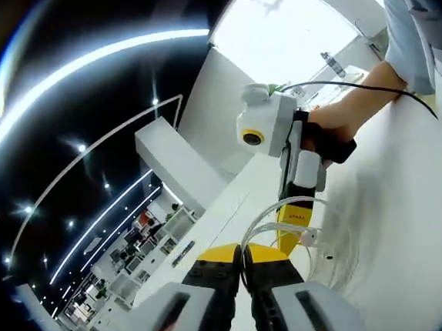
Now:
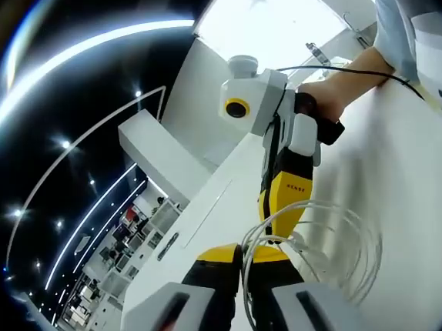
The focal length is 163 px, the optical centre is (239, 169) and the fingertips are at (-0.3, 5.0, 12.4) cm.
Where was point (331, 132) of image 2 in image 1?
[342, 152]
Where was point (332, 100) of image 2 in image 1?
[344, 123]
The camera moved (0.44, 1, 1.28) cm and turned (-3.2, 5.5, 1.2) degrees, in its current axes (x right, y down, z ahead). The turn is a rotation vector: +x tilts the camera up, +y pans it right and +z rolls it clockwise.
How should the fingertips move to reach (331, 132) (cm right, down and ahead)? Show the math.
Same point in image 1: (342, 152)
Lens distortion: too large to triangulate
Estimated depth ~ 16.7 cm
Right of the camera ~ 10.9 cm
Down from the camera ~ -4.3 cm
From the fingertips = (right, down, depth) - fingertips = (10.9, -4.3, 16.7) - (-0.3, 5.0, 12.4) = (11.2, -9.3, 4.3) cm
Would closing now pinch that exact spot? no
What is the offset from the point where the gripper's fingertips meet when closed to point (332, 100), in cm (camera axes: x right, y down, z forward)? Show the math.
Same point in image 1: (344, 123)
Lens distortion: too large to triangulate
Estimated depth ~ 15.4 cm
Right of the camera ~ 10.7 cm
Down from the camera ~ -7.9 cm
From the fingertips = (right, down, depth) - fingertips = (10.7, -7.9, 15.4) - (-0.3, 5.0, 12.4) = (11.0, -12.9, 3.0) cm
Would closing now pinch that exact spot? no
